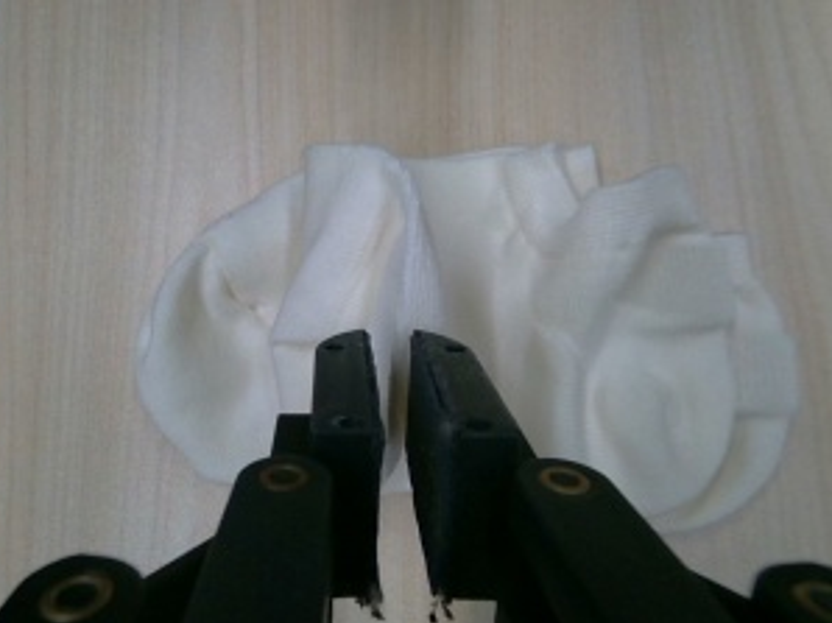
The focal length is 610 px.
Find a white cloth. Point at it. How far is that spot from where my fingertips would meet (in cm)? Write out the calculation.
Where the fingertips would meet: pixel (376, 370), depth ≈ 11.2 cm
White cloth: pixel (573, 272), depth ≈ 15.3 cm
Ahead = object depth − fingertip depth = 15.3 − 11.2 = 4.1 cm
Right of the fingertips ≈ 5.3 cm
Down from the fingertips ≈ -2.2 cm
Total distance = √(ahead² + right² + down²) = √(4.1² + 5.3² + (-2.2)²) = 7.1 cm
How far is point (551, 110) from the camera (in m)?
0.161
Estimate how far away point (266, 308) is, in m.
0.163
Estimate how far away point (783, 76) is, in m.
0.153
